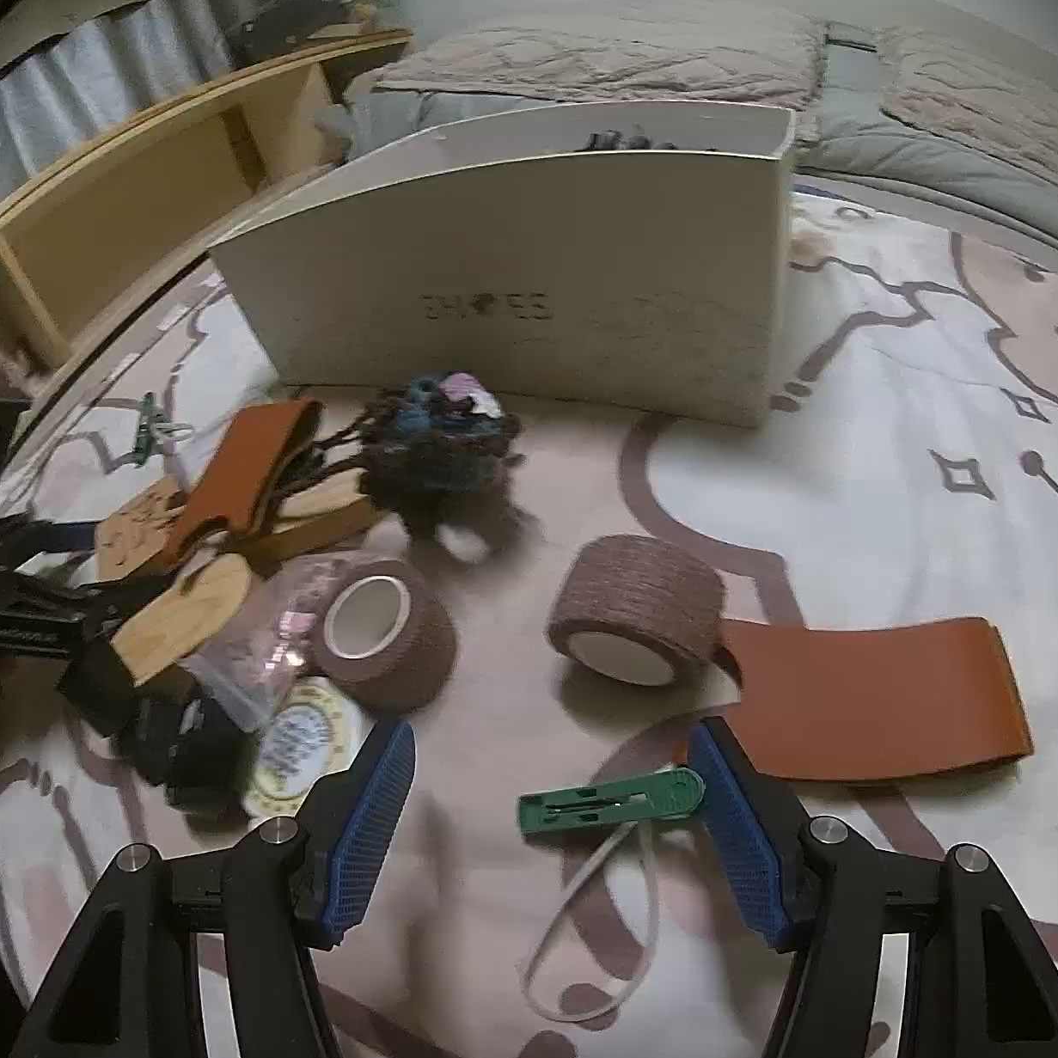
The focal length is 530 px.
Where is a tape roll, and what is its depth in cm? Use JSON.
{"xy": [636, 613], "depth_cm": 12.0}
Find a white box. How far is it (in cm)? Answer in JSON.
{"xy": [507, 256], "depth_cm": 17.9}
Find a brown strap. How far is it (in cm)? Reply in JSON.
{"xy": [903, 702], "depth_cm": 12.2}
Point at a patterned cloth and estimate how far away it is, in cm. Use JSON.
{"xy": [975, 438], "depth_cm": 18.3}
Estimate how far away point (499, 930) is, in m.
0.118
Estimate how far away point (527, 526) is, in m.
0.192
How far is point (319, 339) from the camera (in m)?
0.257
